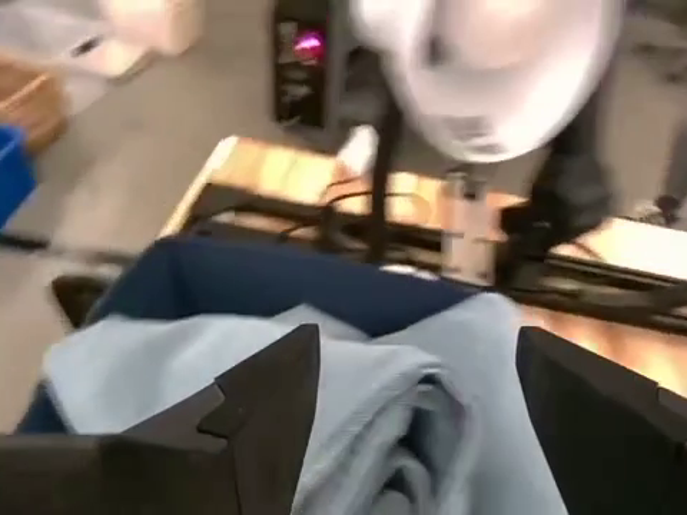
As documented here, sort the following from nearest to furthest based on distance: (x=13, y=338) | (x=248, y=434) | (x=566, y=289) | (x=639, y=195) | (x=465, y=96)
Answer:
1. (x=248, y=434)
2. (x=465, y=96)
3. (x=566, y=289)
4. (x=13, y=338)
5. (x=639, y=195)

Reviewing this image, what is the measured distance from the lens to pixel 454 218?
0.54 metres

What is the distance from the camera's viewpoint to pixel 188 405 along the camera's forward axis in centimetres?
6.6

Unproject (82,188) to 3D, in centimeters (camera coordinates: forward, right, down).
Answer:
(165.4, -89.4, -23.9)

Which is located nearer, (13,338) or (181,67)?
(13,338)

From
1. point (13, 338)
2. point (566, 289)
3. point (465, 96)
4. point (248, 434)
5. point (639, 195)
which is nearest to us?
point (248, 434)

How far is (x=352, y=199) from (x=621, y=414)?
20.25 inches

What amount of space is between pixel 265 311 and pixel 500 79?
240 mm

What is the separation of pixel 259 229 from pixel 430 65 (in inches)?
12.30

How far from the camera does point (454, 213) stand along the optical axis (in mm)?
546

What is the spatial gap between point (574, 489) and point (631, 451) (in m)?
0.02

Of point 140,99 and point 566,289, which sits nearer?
point 566,289

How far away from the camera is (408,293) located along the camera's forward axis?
13.19 inches

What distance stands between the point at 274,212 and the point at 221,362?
0.30m

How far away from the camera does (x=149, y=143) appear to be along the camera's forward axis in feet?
6.00

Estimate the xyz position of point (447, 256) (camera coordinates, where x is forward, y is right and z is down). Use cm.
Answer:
(51.1, 11.6, -0.1)

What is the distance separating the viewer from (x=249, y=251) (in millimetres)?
346

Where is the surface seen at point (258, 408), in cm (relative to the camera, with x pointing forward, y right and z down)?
(6.6, -1.2, 2.1)

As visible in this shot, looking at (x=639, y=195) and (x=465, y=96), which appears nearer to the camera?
(x=465, y=96)

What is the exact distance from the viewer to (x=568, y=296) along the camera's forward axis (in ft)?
1.62

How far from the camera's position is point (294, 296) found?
1.192 ft

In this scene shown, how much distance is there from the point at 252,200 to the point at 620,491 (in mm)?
526

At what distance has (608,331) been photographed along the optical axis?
19.68 inches
